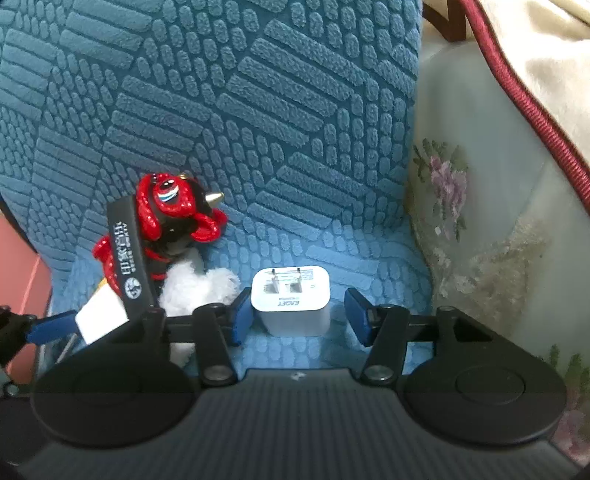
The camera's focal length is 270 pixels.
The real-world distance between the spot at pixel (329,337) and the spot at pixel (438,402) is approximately 0.131 m.
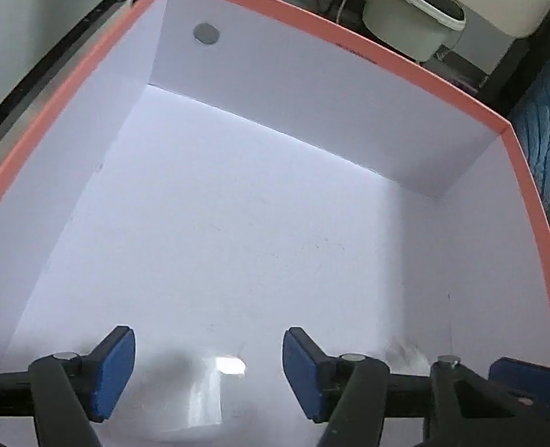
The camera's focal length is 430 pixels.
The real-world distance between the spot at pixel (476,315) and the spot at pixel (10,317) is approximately 0.325 m.
